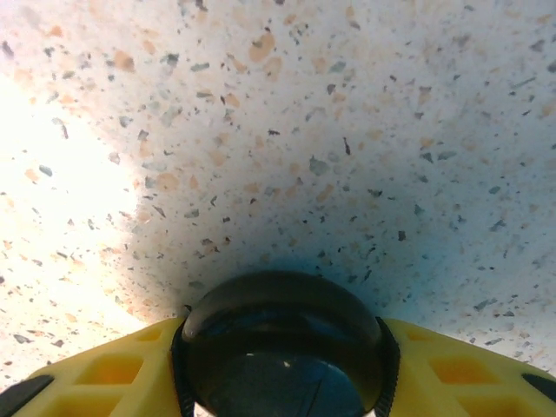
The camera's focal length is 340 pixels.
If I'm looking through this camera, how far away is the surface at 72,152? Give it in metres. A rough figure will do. ~0.07 m
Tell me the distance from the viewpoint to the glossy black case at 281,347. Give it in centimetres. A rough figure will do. ~7 cm
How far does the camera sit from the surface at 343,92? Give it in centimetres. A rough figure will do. ~7 cm
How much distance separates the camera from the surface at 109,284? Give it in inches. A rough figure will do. ~3 in
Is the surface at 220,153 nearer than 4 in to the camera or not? Yes
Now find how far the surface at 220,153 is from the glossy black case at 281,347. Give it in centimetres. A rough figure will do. ~4 cm
